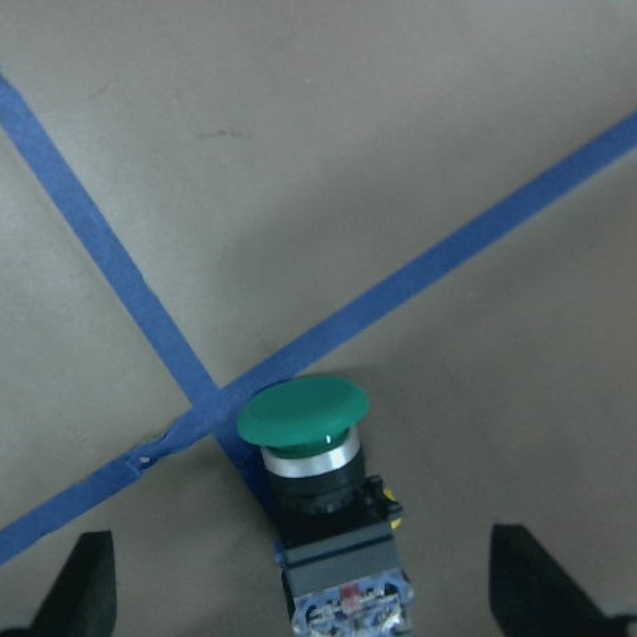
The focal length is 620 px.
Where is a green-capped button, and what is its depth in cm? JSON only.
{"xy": [303, 417], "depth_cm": 17.3}
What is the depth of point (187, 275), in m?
0.192
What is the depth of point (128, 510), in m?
0.200
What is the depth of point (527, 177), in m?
0.195
